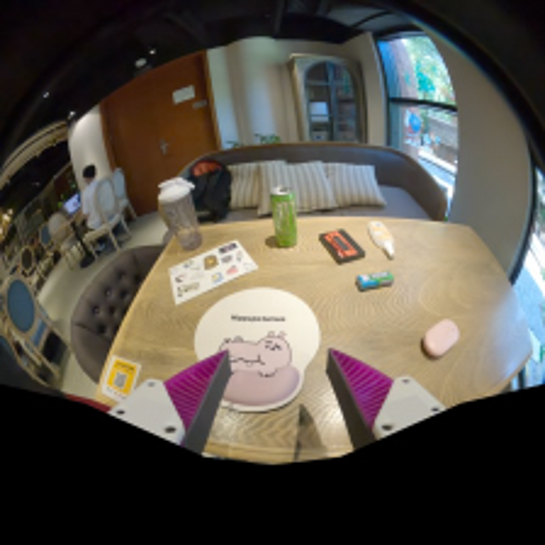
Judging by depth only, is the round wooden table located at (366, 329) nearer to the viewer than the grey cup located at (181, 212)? yes
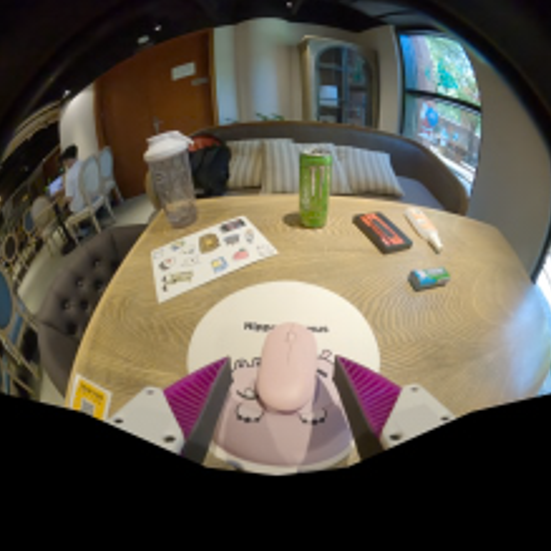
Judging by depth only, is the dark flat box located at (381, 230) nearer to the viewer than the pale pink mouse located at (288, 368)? no
